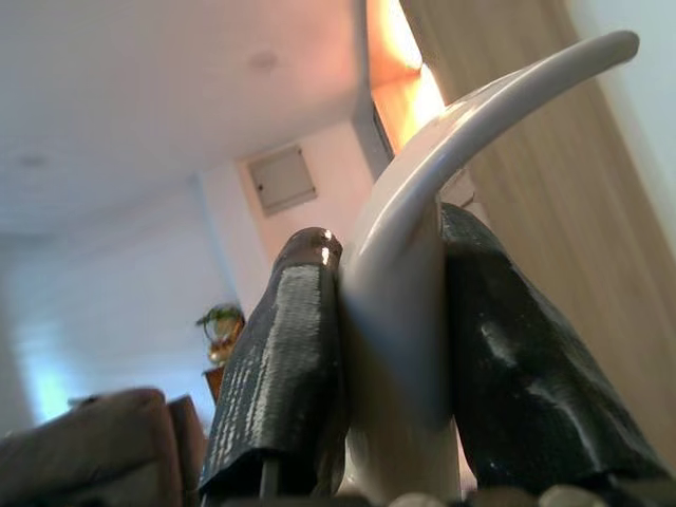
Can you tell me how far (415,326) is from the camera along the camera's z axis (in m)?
0.07

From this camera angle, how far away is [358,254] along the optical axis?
66 millimetres

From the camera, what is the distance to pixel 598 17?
3.663ft

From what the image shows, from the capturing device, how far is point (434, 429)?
0.07 m

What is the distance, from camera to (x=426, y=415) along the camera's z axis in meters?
0.07

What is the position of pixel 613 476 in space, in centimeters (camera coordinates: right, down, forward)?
(5.2, 4.4, 8.0)

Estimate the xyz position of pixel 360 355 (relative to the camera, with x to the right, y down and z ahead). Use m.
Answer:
(0.004, 0.018, 0.068)

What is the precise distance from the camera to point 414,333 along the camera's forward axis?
67 mm

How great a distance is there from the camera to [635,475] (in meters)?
0.08

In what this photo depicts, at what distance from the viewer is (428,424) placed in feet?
0.23

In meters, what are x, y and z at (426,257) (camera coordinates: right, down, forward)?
(0.013, 0.002, 0.064)

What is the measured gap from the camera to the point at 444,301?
68mm

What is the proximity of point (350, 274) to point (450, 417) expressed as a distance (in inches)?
1.18
